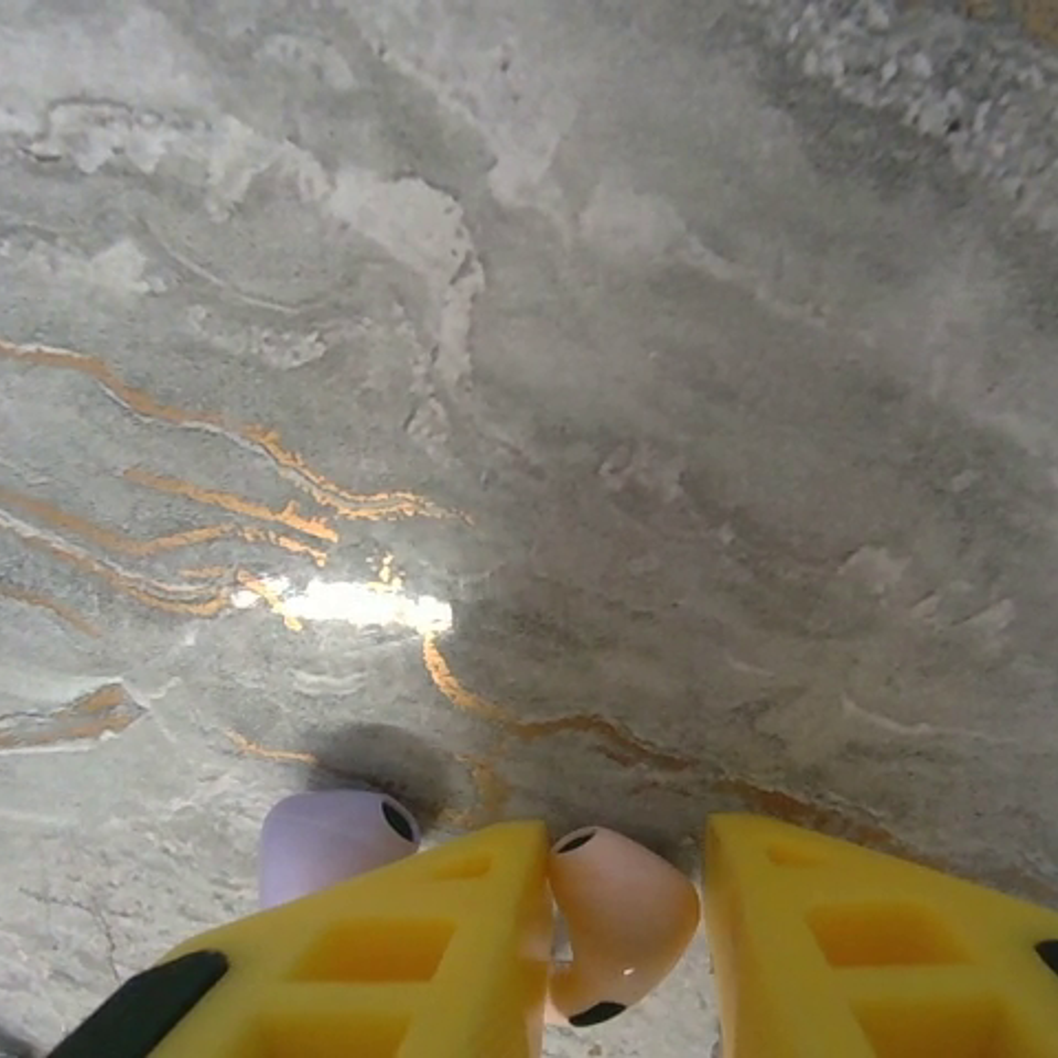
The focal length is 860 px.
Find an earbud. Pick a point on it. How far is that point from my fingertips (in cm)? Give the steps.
Where the fingertips would meet: at (629, 855), depth: about 9.3 cm
Earbud: at (331, 836), depth: about 8.8 cm
Forward = object depth - fingertip depth = 8.8 - 9.3 = -0.5 cm
Right of the fingertips: about -3.1 cm
Down from the fingertips: about -0.4 cm
Straight-line distance = sqrt(forward^2 + right^2 + down^2) = sqrt((-0.5)^2 + (-3.1)^2 + (-0.4)^2) = 3.2 cm
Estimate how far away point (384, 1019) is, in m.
0.058
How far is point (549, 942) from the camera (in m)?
0.090
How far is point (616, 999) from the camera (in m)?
0.088
